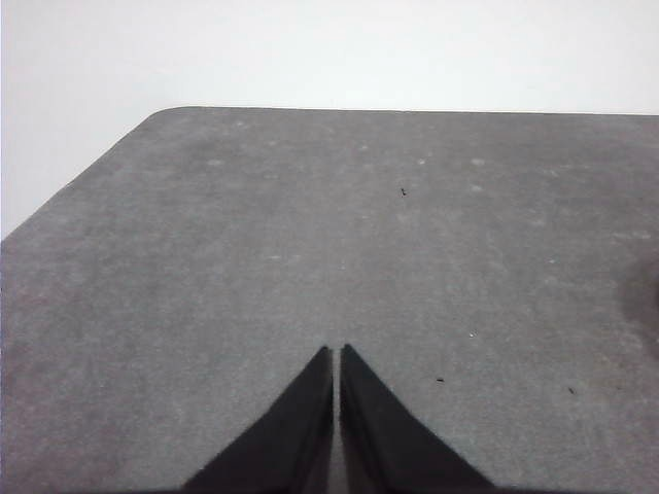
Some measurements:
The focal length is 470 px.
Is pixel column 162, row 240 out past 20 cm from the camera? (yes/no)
Yes.

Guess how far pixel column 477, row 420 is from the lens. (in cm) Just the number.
24.6

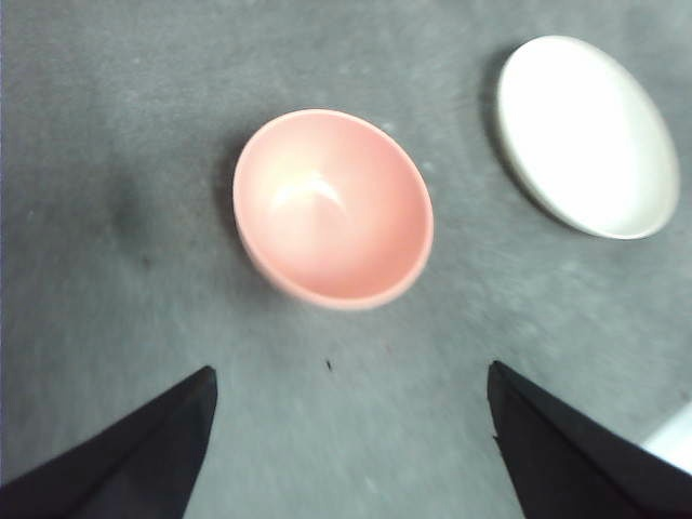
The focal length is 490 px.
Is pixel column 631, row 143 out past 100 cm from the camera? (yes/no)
No.

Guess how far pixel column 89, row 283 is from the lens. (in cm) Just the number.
26.8

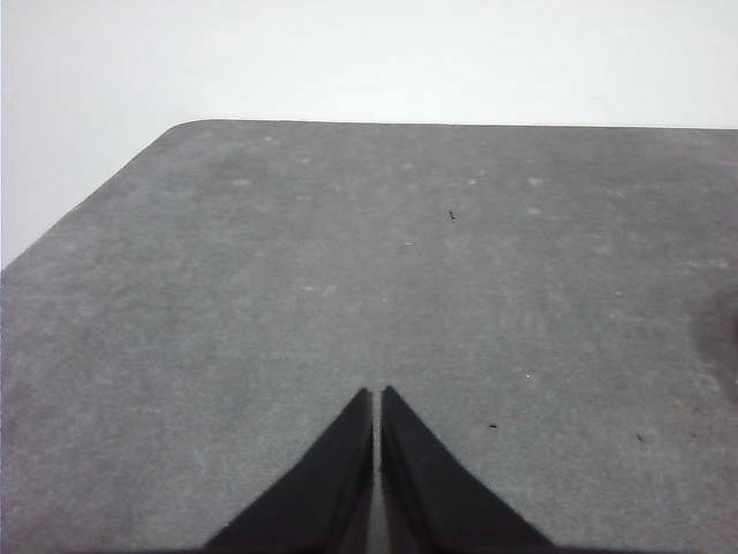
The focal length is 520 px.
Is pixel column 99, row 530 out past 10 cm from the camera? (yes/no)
Yes.

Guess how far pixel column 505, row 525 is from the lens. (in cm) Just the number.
7.1

